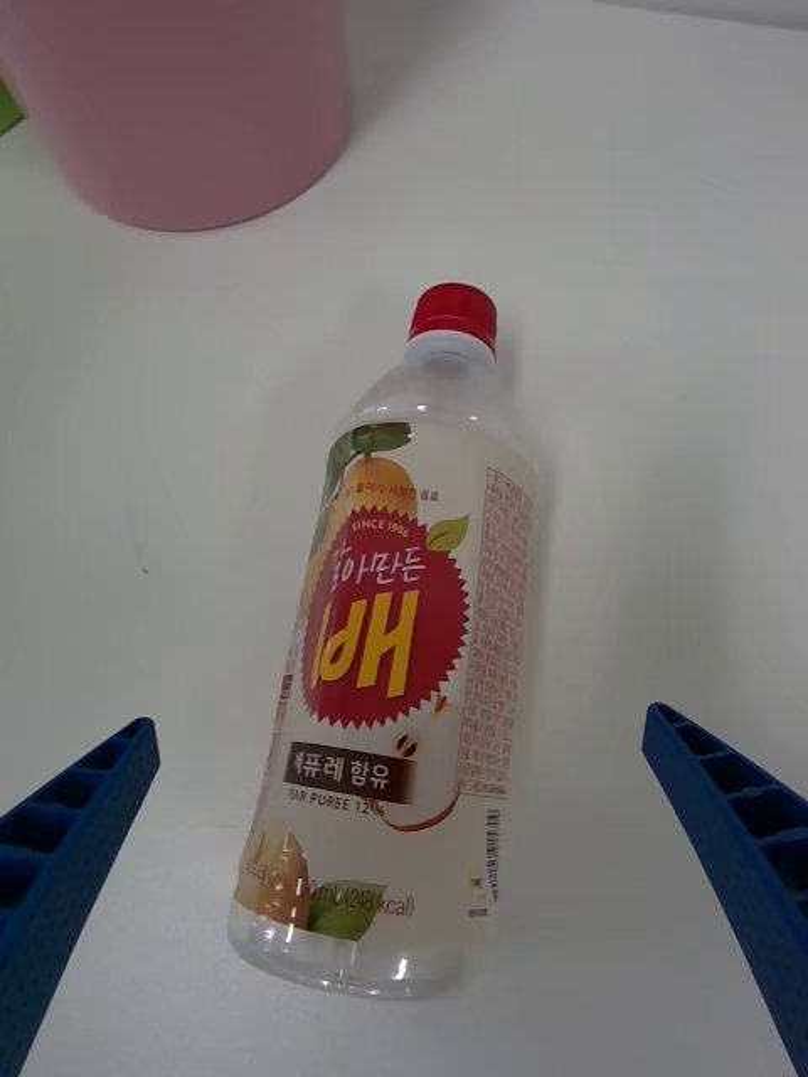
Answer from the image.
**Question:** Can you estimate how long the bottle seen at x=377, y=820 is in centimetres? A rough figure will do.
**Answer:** ~21 cm

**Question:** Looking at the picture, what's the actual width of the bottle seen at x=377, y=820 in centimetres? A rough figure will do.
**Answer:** ~6 cm

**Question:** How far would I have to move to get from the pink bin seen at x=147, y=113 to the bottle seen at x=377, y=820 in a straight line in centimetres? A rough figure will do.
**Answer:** ~26 cm

